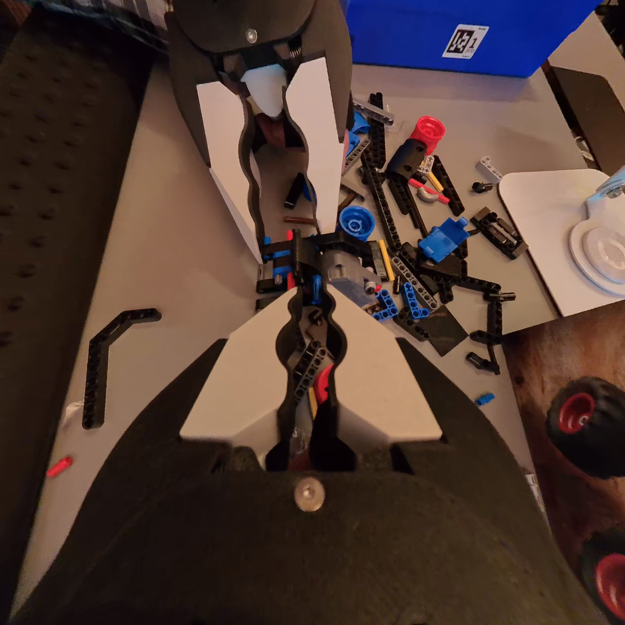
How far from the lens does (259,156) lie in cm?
24.7

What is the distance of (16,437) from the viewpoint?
0.457 ft

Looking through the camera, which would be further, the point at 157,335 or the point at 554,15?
the point at 554,15

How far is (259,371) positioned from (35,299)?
174 millimetres

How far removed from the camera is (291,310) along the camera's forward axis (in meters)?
0.114

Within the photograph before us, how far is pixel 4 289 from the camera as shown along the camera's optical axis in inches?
6.21

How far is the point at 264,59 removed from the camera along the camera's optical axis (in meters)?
0.146

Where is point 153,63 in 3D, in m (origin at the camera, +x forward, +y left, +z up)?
(0.262, 0.159, 0.249)

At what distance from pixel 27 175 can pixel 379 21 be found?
35.5cm

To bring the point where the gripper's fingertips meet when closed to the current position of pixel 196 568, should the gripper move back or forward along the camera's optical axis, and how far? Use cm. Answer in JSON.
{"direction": "back", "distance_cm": 11.2}

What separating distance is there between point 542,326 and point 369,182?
0.182 meters

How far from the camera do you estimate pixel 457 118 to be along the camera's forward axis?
0.311 m

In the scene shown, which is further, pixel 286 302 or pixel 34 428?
pixel 34 428

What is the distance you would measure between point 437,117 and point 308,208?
212 millimetres

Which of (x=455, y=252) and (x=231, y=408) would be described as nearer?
(x=231, y=408)

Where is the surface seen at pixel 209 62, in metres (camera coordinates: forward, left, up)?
(0.141, 0.056, 0.135)

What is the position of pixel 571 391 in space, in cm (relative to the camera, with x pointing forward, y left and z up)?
(16.9, -16.7, -5.1)

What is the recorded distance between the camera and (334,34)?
5.28 inches

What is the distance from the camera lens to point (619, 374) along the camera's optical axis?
0.147 m

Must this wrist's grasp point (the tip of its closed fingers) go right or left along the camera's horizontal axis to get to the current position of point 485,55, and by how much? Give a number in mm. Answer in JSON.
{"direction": "right", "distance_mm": 214}

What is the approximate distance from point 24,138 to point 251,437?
28.1 cm

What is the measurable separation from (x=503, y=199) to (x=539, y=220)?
0.140ft

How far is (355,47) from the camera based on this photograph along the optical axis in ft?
0.973

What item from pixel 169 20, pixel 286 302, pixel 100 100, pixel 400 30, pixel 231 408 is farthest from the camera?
pixel 400 30

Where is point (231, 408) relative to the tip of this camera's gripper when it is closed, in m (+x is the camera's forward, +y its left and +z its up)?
(-0.083, 0.022, -0.040)

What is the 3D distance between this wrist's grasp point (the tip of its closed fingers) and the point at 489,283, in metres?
0.174

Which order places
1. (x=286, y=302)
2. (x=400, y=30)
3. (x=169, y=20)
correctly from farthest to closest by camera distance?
1. (x=400, y=30)
2. (x=169, y=20)
3. (x=286, y=302)
